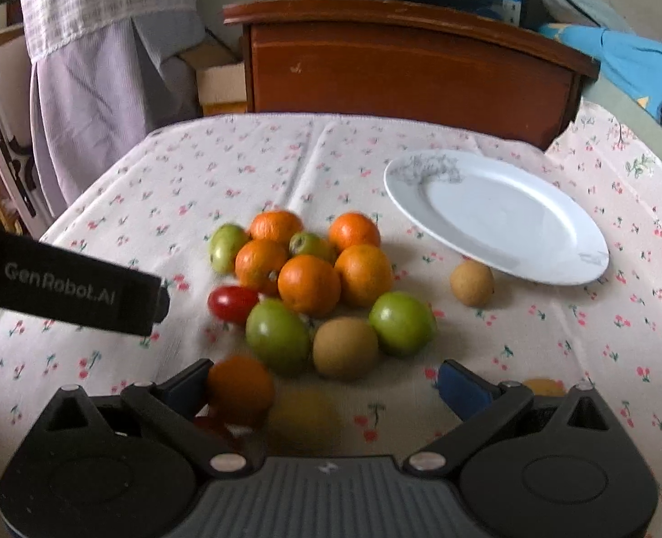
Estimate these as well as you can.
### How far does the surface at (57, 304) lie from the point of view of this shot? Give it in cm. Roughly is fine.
approximately 7 cm

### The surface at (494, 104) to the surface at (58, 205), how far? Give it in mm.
approximately 853 mm

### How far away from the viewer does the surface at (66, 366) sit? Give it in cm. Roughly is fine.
approximately 14 cm

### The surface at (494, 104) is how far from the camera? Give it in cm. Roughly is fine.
approximately 37 cm

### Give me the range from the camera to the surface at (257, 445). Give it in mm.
approximately 125 mm

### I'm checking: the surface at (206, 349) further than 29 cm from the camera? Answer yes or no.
no

